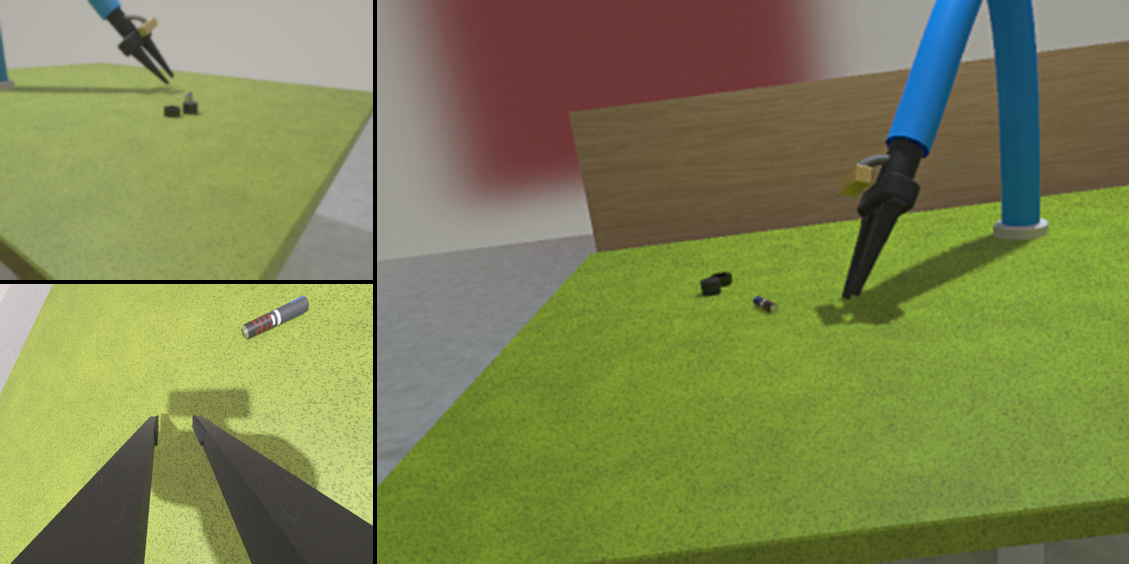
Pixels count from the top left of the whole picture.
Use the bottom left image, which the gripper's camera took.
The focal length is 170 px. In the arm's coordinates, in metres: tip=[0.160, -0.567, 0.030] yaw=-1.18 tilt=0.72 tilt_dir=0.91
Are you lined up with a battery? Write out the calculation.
Battery: pixel (276, 317)
Where the gripper would land, going straight down: (184, 428)
Error right in the image ≈ 0.092 m
Error up in the image ≈ 0.089 m
Image right, in the arm's axes = (cos(yaw), sin(yaw)) = (cos(-1.18), sin(-1.18)) = (0.381, -0.925)
Image up, in the arm's axes = (-sin(yaw), cos(yaw)) = (0.925, 0.381)
Move = error right · image right + error up · image up = 0.092 · (0.381, -0.925) + 0.089 · (0.925, 0.381) = (0.117, -0.051) m
Target = tip + move = (0.160, -0.567) + (0.117, -0.051) = (0.277, -0.618) m
Distance to move = √(0.117² + (-0.051)²) = 0.128 m
Lined up (within 0.02 m)? 0.128 ≥ 0.02, so no
